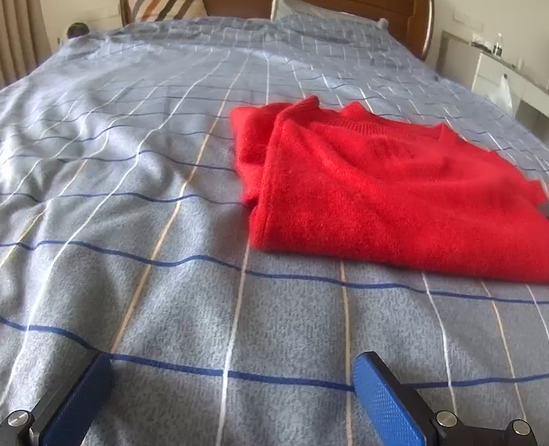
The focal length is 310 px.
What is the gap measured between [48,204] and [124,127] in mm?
115

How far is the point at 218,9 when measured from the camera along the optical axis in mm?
1387

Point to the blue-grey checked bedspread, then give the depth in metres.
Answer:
[85, 235], 0.145 metres

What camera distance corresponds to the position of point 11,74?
1237mm

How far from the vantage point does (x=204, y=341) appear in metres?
0.11

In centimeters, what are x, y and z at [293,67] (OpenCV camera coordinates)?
(4.7, -31.2, 55.7)

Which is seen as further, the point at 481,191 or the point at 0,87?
the point at 0,87

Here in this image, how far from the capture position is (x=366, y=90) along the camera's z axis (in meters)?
0.46

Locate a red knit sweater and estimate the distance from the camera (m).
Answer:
[392,191], 0.172 m

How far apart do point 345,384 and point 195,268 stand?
0.267ft

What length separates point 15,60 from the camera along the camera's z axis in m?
1.24

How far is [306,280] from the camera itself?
13.9 centimetres

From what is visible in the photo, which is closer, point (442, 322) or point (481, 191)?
point (442, 322)

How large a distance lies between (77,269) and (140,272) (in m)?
0.03

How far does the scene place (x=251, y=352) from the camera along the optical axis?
107 millimetres

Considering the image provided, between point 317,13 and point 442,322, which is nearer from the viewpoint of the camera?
point 442,322

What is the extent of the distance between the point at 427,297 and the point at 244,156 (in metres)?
0.15

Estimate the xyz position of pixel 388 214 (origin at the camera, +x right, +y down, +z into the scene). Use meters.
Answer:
(0.062, -0.006, 0.158)

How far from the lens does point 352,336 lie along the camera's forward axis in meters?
0.12
